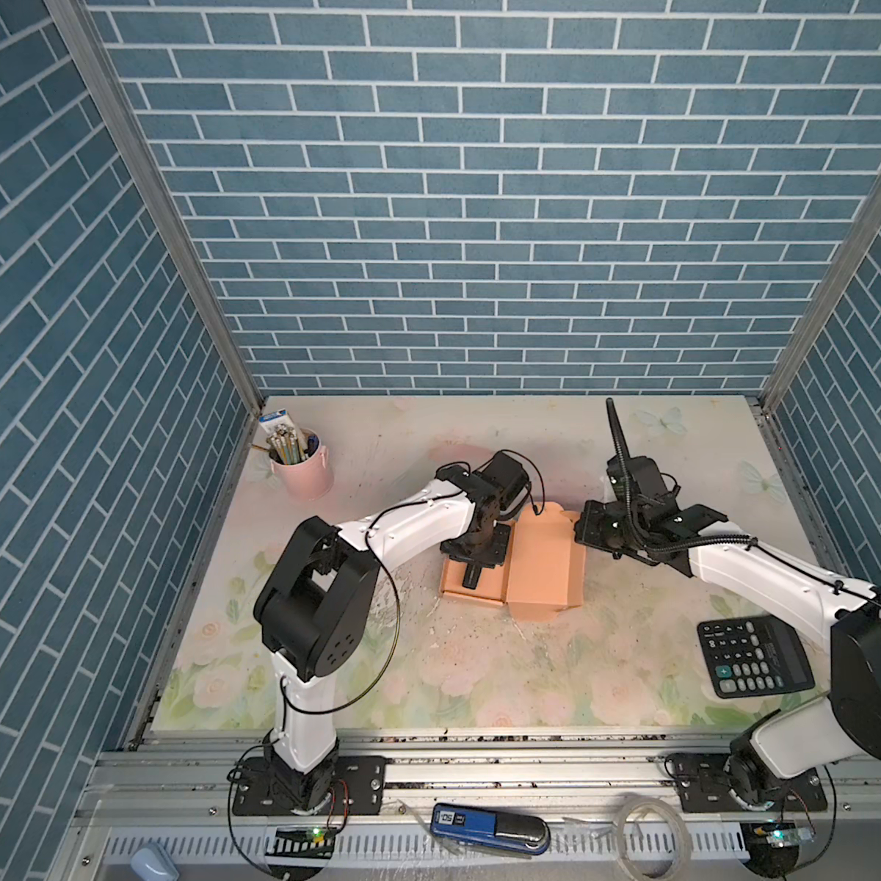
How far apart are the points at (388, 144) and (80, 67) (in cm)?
41.8
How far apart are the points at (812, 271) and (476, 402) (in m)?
0.717
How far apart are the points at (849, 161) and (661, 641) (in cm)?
83.4
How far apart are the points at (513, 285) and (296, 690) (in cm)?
78.1
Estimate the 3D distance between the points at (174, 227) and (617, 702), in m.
1.068
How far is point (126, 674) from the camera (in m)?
0.842
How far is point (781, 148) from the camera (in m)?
0.858
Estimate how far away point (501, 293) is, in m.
1.059
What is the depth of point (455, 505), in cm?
63.4
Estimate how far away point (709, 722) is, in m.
0.812
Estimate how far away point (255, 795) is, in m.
0.741
